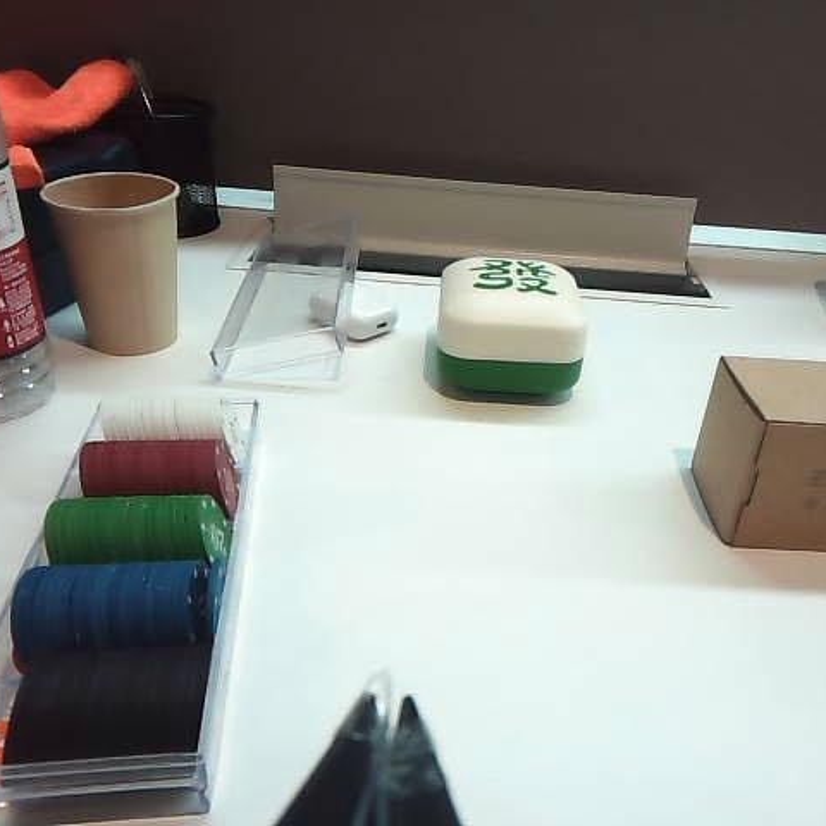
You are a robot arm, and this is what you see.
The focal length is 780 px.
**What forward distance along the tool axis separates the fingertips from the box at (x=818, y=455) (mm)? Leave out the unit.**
223

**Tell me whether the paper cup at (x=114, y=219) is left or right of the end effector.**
left

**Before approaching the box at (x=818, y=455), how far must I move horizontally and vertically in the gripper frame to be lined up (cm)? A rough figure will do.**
16 right; 10 down

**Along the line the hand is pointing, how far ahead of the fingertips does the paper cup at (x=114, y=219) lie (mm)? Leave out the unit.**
359

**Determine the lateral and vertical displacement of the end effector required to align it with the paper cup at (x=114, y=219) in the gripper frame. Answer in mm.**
183 left; 35 down

